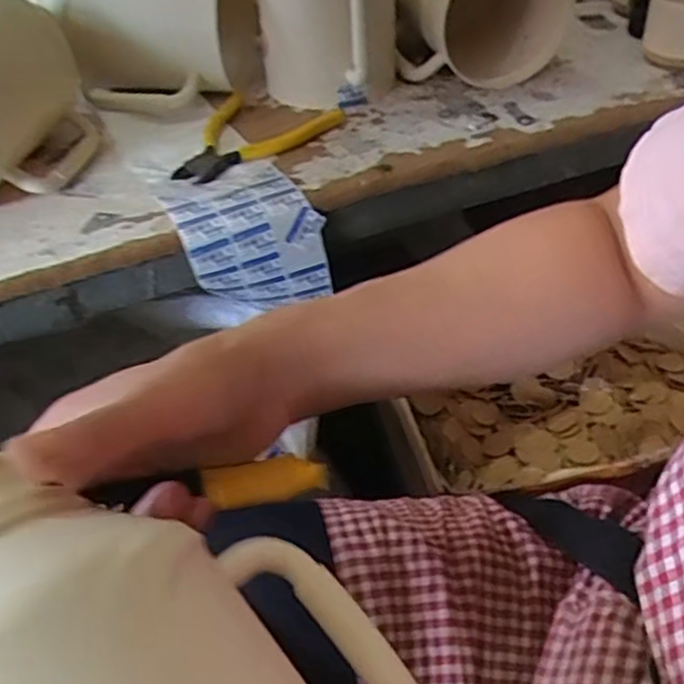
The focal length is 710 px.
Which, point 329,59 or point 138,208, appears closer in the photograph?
point 138,208

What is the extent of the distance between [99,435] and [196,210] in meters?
0.352

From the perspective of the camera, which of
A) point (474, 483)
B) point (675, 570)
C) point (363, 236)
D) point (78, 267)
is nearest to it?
point (675, 570)

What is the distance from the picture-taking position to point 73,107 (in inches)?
27.40

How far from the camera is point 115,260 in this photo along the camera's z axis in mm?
535

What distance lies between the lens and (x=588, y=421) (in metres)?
0.719

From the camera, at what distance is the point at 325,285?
61.4 centimetres

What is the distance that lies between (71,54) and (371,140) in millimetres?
327

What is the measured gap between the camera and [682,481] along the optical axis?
0.954ft

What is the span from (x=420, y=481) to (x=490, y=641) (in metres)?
0.372

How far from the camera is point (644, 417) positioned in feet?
2.335

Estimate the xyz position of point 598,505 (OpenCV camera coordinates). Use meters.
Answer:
(0.171, 0.109, 0.474)

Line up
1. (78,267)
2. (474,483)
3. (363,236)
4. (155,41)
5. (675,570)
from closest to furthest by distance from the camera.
(675,570), (78,267), (363,236), (474,483), (155,41)

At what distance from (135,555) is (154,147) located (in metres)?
0.531

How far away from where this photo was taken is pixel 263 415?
308 millimetres

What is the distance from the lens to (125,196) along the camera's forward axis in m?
0.597

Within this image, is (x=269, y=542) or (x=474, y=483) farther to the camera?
(x=474, y=483)

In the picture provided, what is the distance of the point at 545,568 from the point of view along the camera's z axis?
1.423ft

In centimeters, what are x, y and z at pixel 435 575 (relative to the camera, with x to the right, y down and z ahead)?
(5.4, 13.5, 41.1)

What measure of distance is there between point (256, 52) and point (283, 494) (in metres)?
0.638

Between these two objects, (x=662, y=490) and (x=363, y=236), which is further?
(x=363, y=236)

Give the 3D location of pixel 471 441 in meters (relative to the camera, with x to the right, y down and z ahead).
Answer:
(0.133, 0.103, 0.734)

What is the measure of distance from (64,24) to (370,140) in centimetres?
32.5
